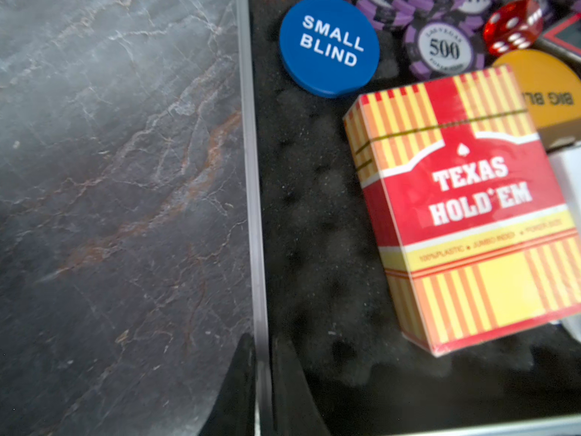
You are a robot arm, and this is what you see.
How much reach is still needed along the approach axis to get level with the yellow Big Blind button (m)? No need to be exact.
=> 0.06 m along the approach axis.
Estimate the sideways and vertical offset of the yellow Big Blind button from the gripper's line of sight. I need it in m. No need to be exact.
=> Move 0.13 m right and 0.08 m up to align with the yellow Big Blind button.
